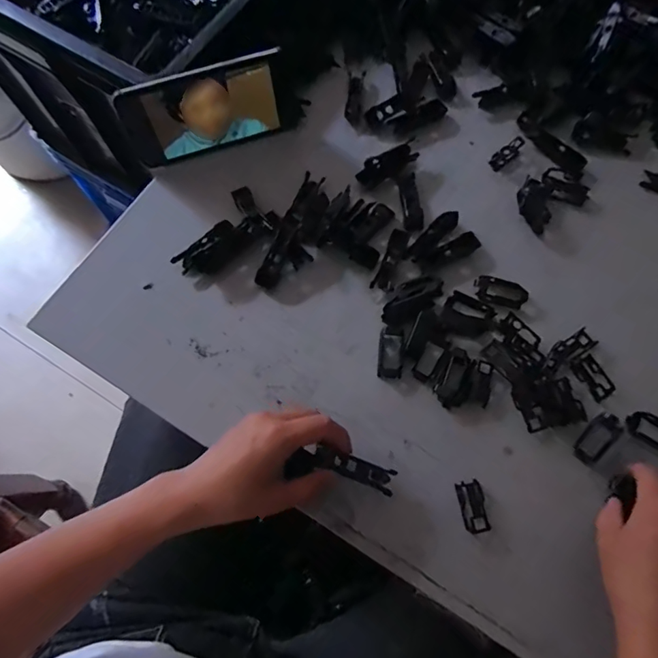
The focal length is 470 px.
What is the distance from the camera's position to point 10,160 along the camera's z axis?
110.2 centimetres

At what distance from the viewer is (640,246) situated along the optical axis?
46.7cm

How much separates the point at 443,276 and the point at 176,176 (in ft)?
0.94

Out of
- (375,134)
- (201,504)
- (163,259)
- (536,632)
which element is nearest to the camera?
(201,504)

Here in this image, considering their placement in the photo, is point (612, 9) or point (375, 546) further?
point (612, 9)

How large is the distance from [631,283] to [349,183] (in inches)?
11.51

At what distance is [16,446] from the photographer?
958mm

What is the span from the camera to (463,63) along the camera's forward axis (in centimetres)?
53.6

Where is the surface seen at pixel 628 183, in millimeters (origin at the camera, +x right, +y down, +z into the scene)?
(312, -152, 491)

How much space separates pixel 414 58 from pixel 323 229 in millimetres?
246

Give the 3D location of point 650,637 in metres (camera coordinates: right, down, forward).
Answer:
(0.197, 0.189, 0.289)

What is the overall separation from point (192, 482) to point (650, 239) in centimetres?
48.1

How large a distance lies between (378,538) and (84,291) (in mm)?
353

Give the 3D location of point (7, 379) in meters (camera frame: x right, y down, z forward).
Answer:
(-0.675, 0.105, 0.987)

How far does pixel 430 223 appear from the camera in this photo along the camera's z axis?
472 mm

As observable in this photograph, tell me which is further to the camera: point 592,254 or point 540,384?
point 592,254

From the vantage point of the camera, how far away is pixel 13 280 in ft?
3.69

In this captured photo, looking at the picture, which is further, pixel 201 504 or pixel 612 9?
pixel 612 9

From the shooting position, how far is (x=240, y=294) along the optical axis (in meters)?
0.46

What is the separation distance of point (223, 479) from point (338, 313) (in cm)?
18.7

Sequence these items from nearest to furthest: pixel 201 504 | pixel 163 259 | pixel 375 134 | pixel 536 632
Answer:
pixel 201 504 → pixel 536 632 → pixel 163 259 → pixel 375 134

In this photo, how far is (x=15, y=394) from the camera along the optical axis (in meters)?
0.98

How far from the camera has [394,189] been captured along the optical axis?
489mm
